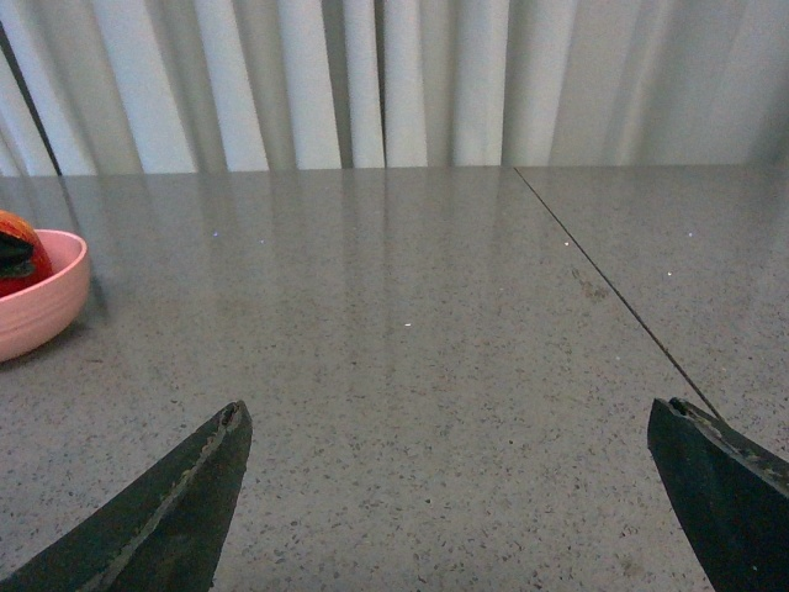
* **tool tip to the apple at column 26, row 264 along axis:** 218 mm
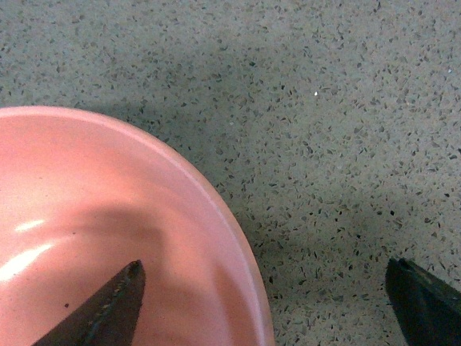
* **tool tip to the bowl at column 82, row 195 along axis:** 33 mm
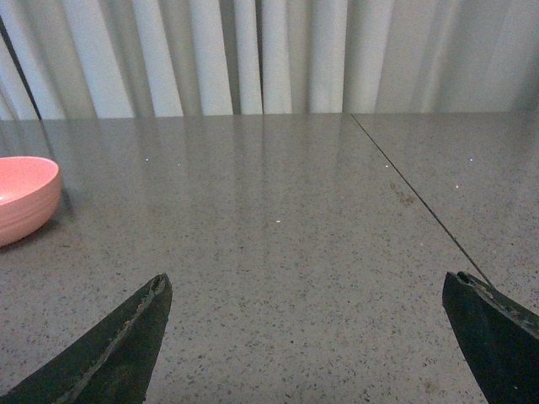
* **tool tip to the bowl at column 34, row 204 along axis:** 190 mm
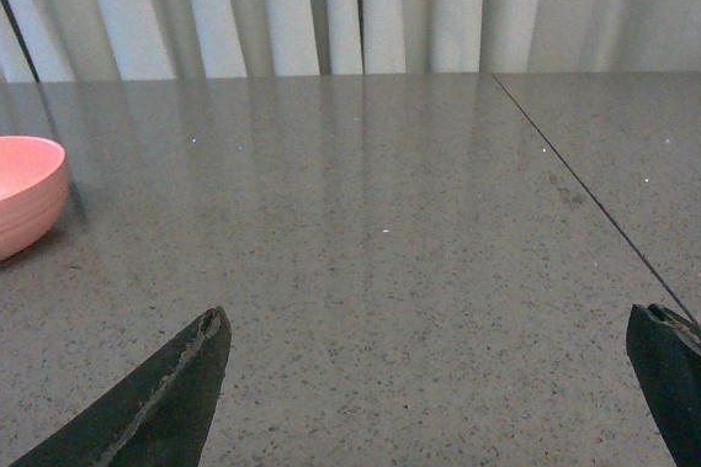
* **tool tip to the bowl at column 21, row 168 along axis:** 263 mm
